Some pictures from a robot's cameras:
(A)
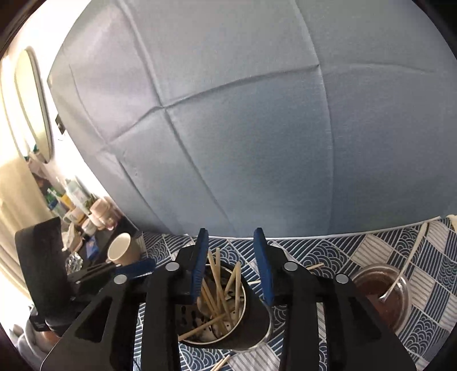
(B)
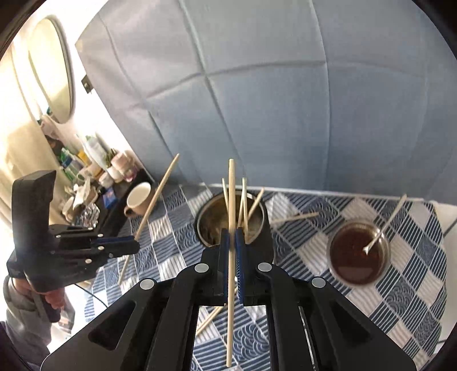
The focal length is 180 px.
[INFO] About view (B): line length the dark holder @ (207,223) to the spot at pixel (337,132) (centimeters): 28.0
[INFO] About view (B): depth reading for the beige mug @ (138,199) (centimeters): 52.1
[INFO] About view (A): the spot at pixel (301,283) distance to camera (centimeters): 6.7
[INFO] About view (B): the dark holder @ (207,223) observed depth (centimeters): 27.5
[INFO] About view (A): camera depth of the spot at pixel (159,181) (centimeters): 33.4
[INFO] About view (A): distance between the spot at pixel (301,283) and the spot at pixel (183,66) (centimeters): 23.8
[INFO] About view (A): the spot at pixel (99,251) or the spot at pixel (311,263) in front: spot at pixel (311,263)
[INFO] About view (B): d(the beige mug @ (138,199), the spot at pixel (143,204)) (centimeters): 5.3
